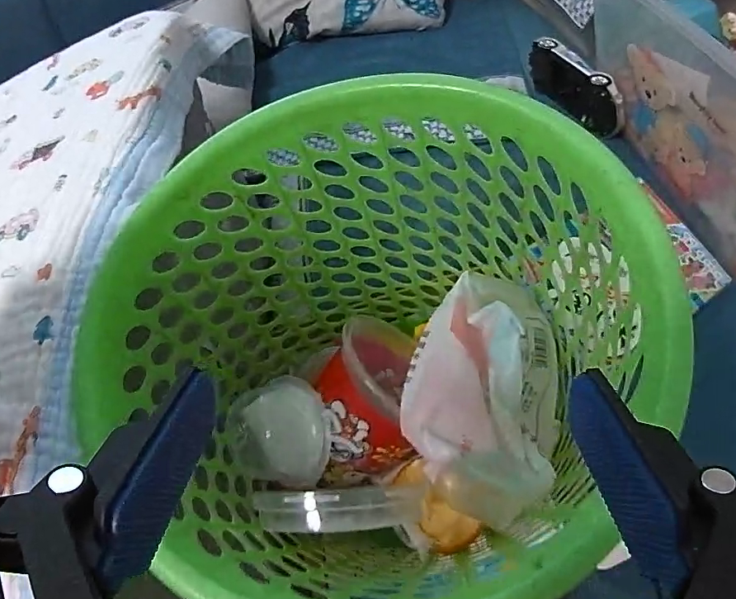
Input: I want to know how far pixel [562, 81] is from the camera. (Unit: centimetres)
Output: Close to 63.2 centimetres.
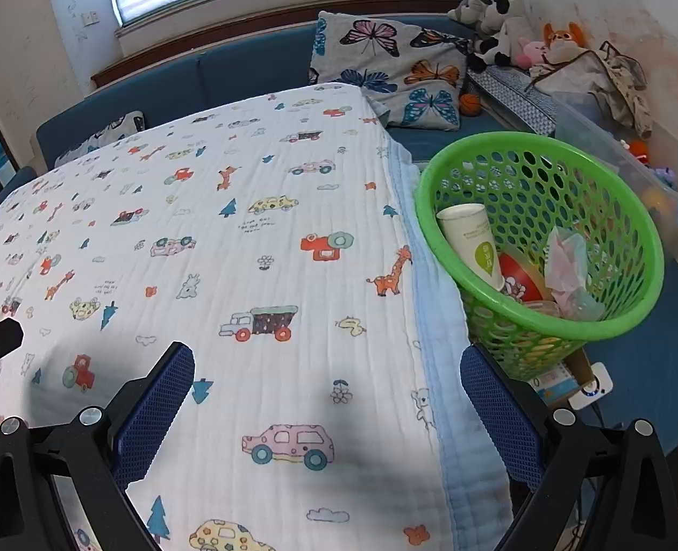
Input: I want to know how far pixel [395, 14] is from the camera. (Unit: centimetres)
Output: Close to 111.0 centimetres.
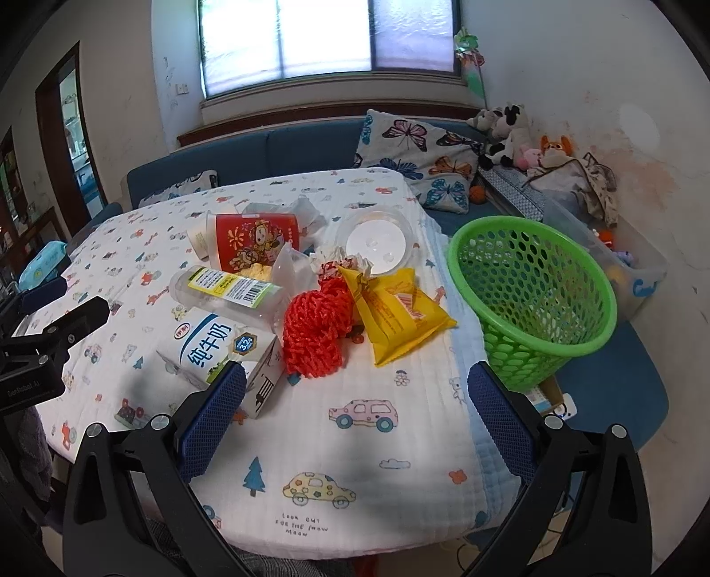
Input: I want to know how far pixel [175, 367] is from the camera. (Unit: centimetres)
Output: Close to 19.9 centimetres.
